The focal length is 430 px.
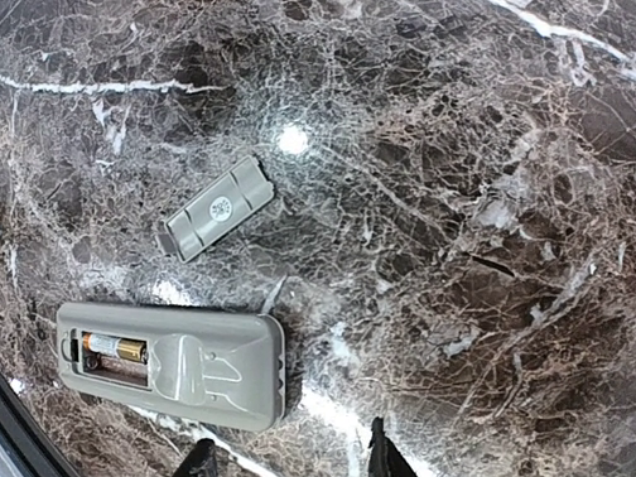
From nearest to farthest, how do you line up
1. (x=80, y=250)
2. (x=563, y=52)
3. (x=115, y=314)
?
(x=563, y=52) < (x=115, y=314) < (x=80, y=250)

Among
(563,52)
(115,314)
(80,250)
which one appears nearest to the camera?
(563,52)

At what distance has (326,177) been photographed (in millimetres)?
177

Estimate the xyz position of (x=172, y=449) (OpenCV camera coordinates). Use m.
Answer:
(-0.072, 0.107, 0.192)

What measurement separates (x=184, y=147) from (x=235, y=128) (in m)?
0.029

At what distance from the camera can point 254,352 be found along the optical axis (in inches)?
6.31

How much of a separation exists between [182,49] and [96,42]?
0.079 meters

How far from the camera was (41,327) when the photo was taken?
23.0 cm

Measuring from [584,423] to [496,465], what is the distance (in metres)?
0.038

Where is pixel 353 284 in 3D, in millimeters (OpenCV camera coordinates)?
(14, 18, 170)

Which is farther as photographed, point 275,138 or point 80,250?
point 80,250

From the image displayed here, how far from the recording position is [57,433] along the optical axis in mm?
221

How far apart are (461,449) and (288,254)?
0.351 feet

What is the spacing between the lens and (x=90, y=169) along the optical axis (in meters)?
0.223

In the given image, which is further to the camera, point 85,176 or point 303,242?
point 85,176

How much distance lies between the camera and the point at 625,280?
135 millimetres

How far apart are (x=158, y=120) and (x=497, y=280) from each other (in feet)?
0.584

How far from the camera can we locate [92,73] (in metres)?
0.231

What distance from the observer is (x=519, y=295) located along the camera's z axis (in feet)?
0.489

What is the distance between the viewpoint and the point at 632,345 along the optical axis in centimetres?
13.2

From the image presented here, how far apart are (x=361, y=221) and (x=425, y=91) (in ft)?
0.196

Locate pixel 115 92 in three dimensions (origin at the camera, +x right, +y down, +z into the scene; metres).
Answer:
(-0.117, -0.085, 0.222)

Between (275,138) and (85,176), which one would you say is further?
(85,176)
